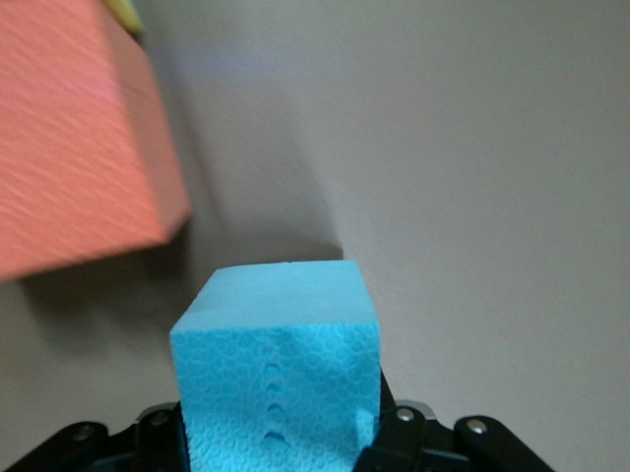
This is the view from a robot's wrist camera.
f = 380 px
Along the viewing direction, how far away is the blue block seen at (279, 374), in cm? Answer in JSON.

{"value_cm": 10.5}

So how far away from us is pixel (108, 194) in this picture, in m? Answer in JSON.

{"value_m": 0.090}

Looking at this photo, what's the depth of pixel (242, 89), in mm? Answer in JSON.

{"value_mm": 149}

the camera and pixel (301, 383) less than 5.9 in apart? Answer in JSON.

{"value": true}

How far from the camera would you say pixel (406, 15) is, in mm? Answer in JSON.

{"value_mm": 155}

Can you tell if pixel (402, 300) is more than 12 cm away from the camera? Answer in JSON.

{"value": true}

